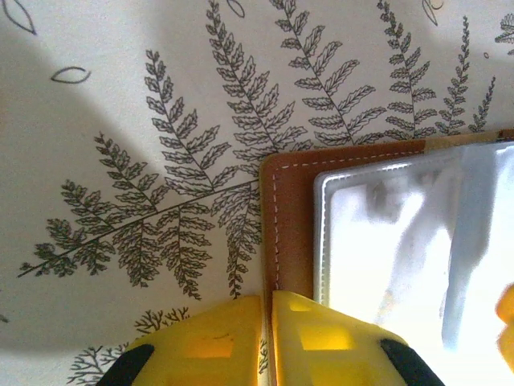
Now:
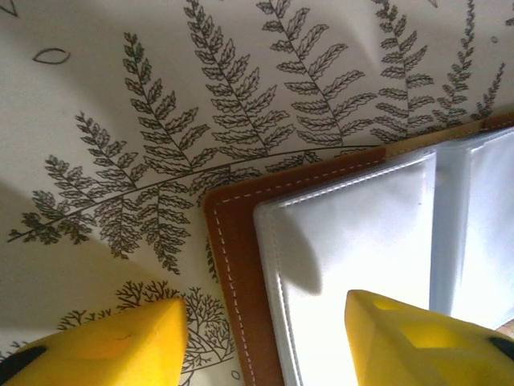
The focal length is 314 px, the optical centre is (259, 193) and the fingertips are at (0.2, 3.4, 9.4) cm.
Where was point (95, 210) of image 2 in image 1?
[114, 236]
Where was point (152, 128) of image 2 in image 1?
[173, 147]
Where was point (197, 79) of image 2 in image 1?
[219, 96]
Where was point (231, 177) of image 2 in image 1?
[252, 195]
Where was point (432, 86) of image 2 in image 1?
[434, 99]
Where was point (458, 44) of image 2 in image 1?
[456, 60]
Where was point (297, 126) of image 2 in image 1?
[314, 141]
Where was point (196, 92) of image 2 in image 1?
[217, 109]
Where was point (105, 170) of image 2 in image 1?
[125, 194]
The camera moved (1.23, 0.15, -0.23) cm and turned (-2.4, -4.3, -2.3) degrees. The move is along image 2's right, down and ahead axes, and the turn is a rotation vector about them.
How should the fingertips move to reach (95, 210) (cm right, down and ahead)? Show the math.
Same point in image 1: (114, 236)
Lens distortion: small
Without the rotation = (114, 236) rotated by (2.4, 4.3, 2.3) degrees = (141, 216)
Parallax in x = 141 - 95 = 46 px
Pixels from centre = 141 - 259 = -118 px
Depth = (focal length × move right - pixels from centre × move ahead) / parallax = (314 × 1.23 - (-118) × (-0.23)) / 46 = (386.22 - 27.14) / 46 = 359.08 / 46 = 7.8 cm
Right of the camera = (x - centre x) × depth / focal length = (95 - 259) × 7.8 / 314 = -4.1 cm
Down from the camera = (y - centre y) × depth / focal length = (210 - 193) × 7.8 / 314 = 0.4 cm
Offset = (right, down, depth) - fingertips = (-4.1, 0.4, 7.8) - (0.2, 3.4, 9.4) = (-4.3, -3.0, -1.6) cm
Between the fingers? no
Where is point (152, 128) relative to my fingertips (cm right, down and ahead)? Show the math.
Same point in image 1: (173, 147)
Lens distortion: small
Without the rotation = (173, 147) rotated by (2.4, 4.3, 2.3) degrees = (199, 131)
Parallax in x = 199 - 152 = 47 px
Pixels from centre = 199 - 259 = -60 px
Depth = (focal length × move right - pixels from centre × move ahead) / parallax = (314 × 1.23 - (-60) × (-0.23)) / 47 = (386.22 - 13.8) / 47 = 372.42 / 47 = 7.9 cm
Right of the camera = (x - centre x) × depth / focal length = (152 - 259) × 7.9 / 314 = -2.7 cm
Down from the camera = (y - centre y) × depth / focal length = (128 - 193) × 7.9 / 314 = -1.6 cm
Offset = (right, down, depth) - fingertips = (-2.7, -1.6, 7.9) - (0.2, 3.4, 9.4) = (-2.9, -5.0, -1.5) cm
Between the fingers? no
